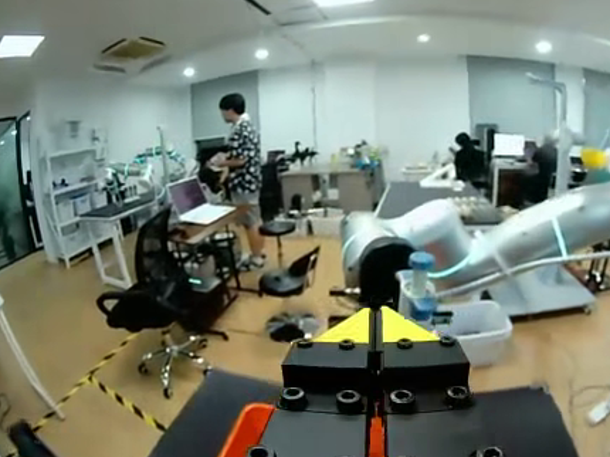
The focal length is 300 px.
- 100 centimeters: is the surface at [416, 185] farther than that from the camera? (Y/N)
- Y.
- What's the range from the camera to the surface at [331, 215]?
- 362.8 centimeters.
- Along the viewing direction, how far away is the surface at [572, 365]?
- 104.8 centimeters.
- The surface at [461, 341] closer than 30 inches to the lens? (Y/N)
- N.
